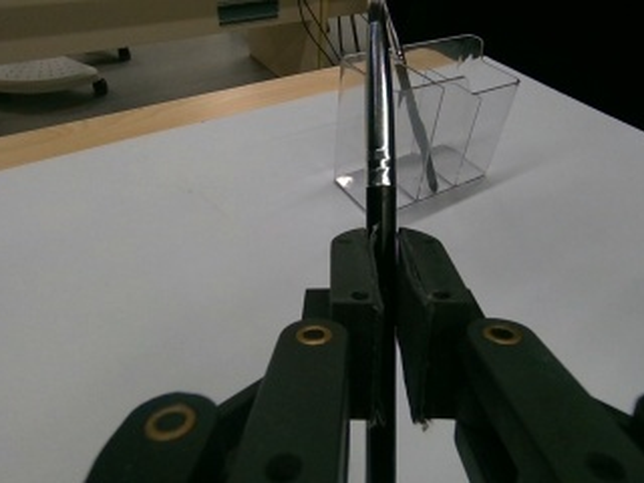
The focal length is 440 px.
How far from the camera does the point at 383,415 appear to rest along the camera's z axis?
88mm

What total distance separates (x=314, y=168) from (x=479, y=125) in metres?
0.136

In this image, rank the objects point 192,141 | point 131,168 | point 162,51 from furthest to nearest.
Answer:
point 162,51, point 192,141, point 131,168

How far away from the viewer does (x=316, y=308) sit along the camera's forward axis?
0.089m

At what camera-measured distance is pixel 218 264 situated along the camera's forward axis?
288 millimetres

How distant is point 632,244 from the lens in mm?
318

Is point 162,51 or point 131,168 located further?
point 162,51

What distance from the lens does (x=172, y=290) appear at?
0.271 m

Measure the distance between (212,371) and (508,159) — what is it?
0.317m

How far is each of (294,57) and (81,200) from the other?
1554mm

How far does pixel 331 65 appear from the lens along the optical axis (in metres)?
1.627

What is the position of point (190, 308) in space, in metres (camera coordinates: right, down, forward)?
(-0.078, 0.040, 0.261)

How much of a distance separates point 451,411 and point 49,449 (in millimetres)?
201

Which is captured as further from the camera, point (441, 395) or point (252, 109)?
point (252, 109)

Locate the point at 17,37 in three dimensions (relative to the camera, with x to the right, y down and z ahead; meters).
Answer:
(-0.792, -0.532, 1.158)

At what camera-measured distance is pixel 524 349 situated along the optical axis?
6.5 cm

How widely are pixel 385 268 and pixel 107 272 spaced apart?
9.49 inches

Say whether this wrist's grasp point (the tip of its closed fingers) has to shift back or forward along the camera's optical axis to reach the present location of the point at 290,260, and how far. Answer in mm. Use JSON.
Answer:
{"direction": "forward", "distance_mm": 180}

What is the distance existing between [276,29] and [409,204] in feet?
5.480

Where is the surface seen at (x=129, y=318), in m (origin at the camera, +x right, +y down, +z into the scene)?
(-0.110, 0.044, 0.254)

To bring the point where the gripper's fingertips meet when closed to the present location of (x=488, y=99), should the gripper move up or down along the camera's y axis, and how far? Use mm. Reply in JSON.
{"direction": "up", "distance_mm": 109}

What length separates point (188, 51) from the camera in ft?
6.711

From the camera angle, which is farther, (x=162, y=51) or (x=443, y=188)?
(x=162, y=51)

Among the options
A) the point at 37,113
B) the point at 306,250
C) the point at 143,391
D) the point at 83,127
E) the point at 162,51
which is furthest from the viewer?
the point at 162,51

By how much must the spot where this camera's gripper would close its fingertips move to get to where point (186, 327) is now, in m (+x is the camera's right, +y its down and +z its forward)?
(-0.091, 0.041, 0.139)

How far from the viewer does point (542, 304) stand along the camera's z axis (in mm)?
273

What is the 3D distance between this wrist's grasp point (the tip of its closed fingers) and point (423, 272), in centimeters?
3.1
